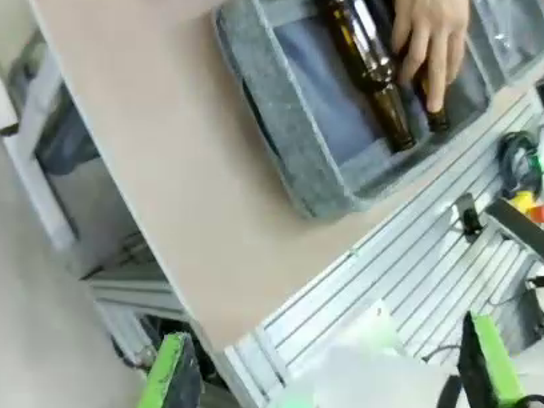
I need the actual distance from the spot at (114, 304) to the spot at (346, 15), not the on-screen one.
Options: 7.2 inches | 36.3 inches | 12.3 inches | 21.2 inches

36.3 inches

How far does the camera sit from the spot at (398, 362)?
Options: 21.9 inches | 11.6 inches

21.9 inches

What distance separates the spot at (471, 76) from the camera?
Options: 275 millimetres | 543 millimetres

543 millimetres

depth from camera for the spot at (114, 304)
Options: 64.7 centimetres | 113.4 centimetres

113.4 centimetres

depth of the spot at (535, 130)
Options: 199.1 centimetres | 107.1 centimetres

107.1 centimetres

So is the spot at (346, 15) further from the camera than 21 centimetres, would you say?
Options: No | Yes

Yes

